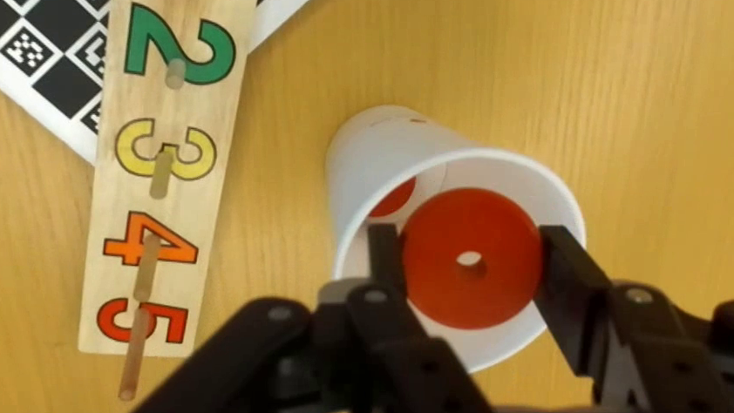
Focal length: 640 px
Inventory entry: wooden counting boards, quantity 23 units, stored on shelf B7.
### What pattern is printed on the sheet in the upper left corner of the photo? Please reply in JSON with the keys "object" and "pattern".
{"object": "sheet", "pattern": "black-and-white checkered with square coded markers"}

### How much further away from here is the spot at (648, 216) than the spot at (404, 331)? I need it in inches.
Around 10 inches, I think.

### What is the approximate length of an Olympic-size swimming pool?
50 metres

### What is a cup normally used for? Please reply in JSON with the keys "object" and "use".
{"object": "cup", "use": "holding liquids for drinking"}

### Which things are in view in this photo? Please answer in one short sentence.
The photo shows a black gripper, red discs, a white cup, a wooden board with numbers and pegs, and part of a black-and-white patterned sheet on a wooden surface.

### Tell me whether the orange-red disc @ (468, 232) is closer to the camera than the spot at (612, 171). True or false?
true

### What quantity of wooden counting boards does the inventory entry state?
23 units

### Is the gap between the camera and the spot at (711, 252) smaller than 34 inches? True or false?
true

